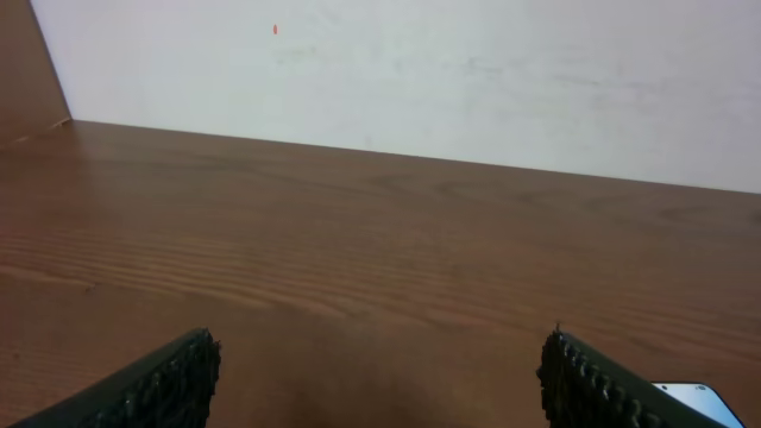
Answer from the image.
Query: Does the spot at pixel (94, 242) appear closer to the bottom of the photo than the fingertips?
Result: no
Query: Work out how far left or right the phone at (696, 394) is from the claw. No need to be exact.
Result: 9 inches to the right
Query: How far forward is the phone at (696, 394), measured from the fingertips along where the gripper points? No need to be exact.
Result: 5 inches
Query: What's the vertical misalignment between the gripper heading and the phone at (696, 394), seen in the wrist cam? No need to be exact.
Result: 7 inches down
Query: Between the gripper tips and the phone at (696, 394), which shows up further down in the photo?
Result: the phone at (696, 394)
